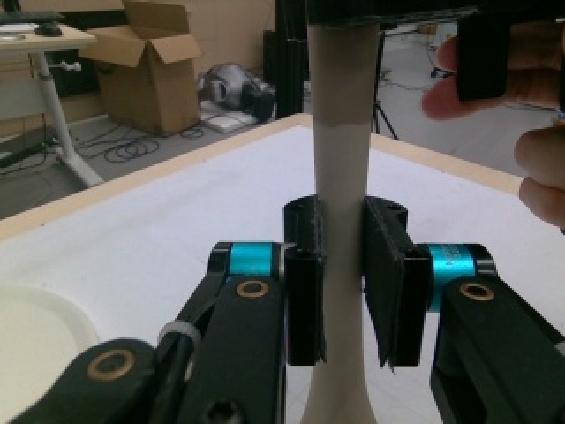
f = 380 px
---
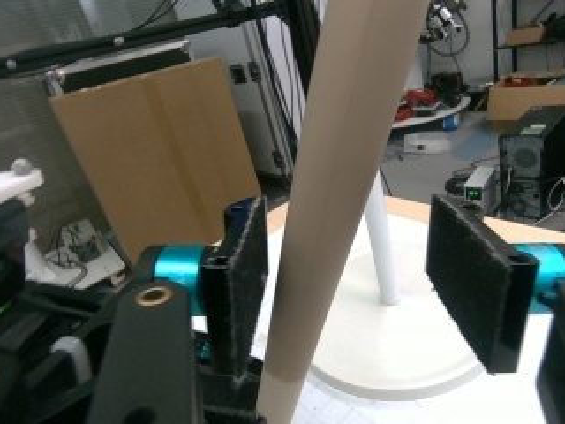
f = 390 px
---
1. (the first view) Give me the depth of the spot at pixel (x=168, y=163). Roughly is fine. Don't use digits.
Fifty-six centimetres.
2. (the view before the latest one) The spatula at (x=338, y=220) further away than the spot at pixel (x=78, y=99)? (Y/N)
N.
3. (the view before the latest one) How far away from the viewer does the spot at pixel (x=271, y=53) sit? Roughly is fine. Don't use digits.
Three hundred sixteen centimetres.
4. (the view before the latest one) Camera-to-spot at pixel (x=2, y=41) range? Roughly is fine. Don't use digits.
One hundred twenty-four centimetres.
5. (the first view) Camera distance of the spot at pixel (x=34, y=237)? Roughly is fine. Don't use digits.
Thirty-seven centimetres.
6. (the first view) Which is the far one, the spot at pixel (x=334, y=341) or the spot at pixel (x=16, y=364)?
The spot at pixel (x=16, y=364).
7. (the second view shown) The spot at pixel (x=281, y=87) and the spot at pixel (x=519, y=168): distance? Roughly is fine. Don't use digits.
Ninety-eight centimetres.
